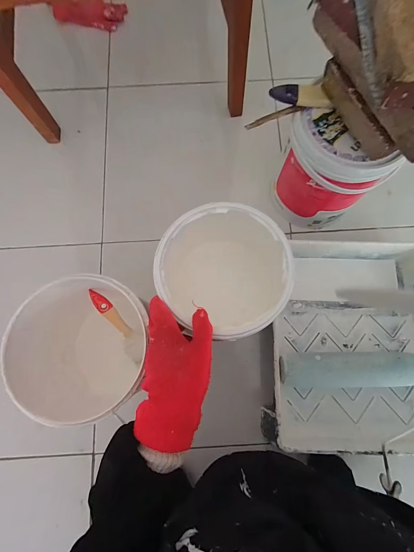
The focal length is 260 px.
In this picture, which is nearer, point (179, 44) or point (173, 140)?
point (173, 140)

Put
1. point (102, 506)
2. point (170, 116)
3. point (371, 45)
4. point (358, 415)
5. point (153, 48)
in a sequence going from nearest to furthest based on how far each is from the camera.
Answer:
point (102, 506) → point (371, 45) → point (358, 415) → point (170, 116) → point (153, 48)

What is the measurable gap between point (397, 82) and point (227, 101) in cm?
46.4

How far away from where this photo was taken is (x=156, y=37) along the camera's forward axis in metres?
0.714

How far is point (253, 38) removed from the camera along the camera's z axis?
0.671 metres

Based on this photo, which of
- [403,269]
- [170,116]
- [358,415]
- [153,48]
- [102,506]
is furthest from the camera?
[153,48]

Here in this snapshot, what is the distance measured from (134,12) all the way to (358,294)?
90.0cm

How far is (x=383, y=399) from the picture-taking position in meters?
0.424

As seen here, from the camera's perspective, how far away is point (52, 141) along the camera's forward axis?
61.2 cm

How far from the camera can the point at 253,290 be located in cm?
46.5

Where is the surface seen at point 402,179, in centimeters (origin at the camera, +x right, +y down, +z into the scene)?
(41.6, -20.3, 53.9)

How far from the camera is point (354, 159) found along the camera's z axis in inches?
14.24

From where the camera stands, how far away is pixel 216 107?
626mm

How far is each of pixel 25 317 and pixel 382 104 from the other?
18.71 inches

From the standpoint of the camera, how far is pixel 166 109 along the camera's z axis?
2.064ft

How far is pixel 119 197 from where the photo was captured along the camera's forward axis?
0.613 metres

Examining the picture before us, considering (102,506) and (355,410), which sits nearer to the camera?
(102,506)

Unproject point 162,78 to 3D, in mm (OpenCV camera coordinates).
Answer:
(-112, -506, 688)

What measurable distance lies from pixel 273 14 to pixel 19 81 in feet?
2.202

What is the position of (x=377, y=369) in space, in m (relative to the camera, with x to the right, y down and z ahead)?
(0.274, 0.151, 0.393)

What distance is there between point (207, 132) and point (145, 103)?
0.153 m

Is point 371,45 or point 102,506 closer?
point 102,506

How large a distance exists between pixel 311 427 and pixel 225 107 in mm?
697
